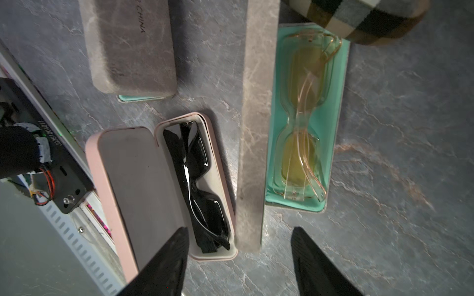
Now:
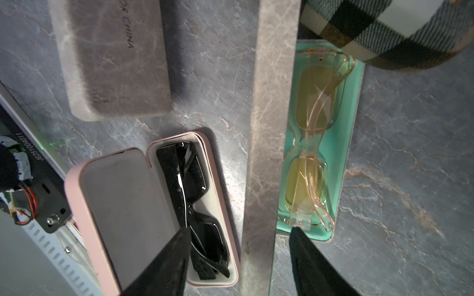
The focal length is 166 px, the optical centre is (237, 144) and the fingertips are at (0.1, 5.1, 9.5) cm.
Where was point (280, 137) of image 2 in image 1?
[267, 93]
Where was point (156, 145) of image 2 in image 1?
[163, 125]
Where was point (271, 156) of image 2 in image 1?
[260, 110]
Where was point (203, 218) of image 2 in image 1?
[205, 195]
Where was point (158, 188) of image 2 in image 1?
[165, 167]
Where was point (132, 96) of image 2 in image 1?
[143, 73]
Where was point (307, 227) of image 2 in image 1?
[301, 198]
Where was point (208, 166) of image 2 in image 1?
[210, 144]
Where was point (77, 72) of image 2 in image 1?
[99, 48]
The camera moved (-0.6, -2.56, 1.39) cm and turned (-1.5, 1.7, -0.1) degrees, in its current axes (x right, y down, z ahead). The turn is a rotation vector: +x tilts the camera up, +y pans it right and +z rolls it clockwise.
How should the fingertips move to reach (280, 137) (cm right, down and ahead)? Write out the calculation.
Match in image 1: (267, 93)
Lens distortion: small
With the camera's turn undone = (267, 93) rotated by (1.5, -1.7, 0.1) degrees = (262, 89)
Parallax in y = 89 - 137 = -48 px
Pixels from centre = 89 - 144 = -55 px
Depth = (focal length × move down - pixels from centre × move ahead) / parallax = (166 × (-2.56) - (-55) × 1.39) / (-48) = (-424.96 - (-76.45)) / (-48) = -348.51 / (-48) = 7.3 cm
Right of the camera = (x - centre x) × depth / focal length = (280 - 237) × 7.3 / 166 = 1.9 cm
Down from the camera = (y - centre y) × depth / focal length = (137 - 144) × 7.3 / 166 = -0.3 cm
Offset = (right, down, depth) - fingertips = (1.9, -0.3, 7.3) - (0.1, 5.1, 9.5) = (1.8, -5.4, -2.2) cm
Between the fingers? no
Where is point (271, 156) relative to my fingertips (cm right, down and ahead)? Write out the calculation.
Match in image 1: (260, 110)
Lens distortion: small
With the camera's turn undone = (260, 110) rotated by (1.5, -1.7, 0.1) degrees = (255, 106)
Parallax in y = 106 - 156 = -50 px
Pixels from centre = 106 - 144 = -38 px
Depth = (focal length × move down - pixels from centre × move ahead) / parallax = (166 × (-2.56) - (-38) × 1.39) / (-50) = (-424.96 - (-52.82)) / (-50) = -372.14 / (-50) = 7.4 cm
Right of the camera = (x - centre x) × depth / focal length = (271 - 237) × 7.4 / 166 = 1.5 cm
Down from the camera = (y - centre y) × depth / focal length = (156 - 144) × 7.4 / 166 = 0.5 cm
Offset = (right, down, depth) - fingertips = (1.5, 0.5, 7.4) - (0.1, 5.1, 9.5) = (1.4, -4.6, -2.1) cm
Between the fingers? no
